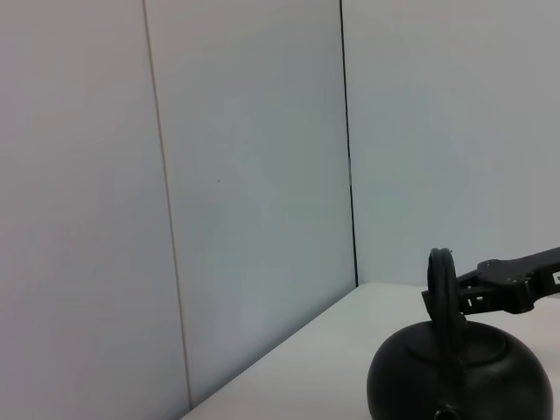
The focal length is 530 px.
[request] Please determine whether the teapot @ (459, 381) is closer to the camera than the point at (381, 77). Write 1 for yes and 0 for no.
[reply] 1
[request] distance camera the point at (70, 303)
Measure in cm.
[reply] Around 40.9 centimeters
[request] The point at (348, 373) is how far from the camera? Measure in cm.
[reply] Around 55.4 centimeters
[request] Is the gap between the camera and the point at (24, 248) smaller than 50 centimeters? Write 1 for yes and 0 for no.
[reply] 1
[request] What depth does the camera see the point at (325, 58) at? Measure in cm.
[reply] Around 73.0 centimeters
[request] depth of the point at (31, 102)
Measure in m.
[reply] Around 0.376 meters
